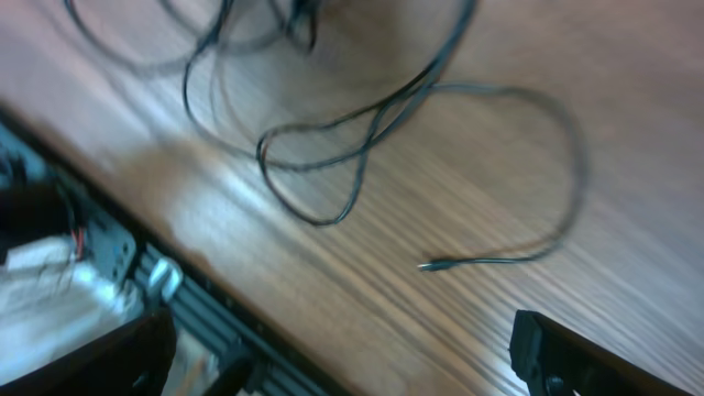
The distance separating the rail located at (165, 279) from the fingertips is 30.8cm.
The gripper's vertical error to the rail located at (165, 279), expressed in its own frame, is 14.4cm down.
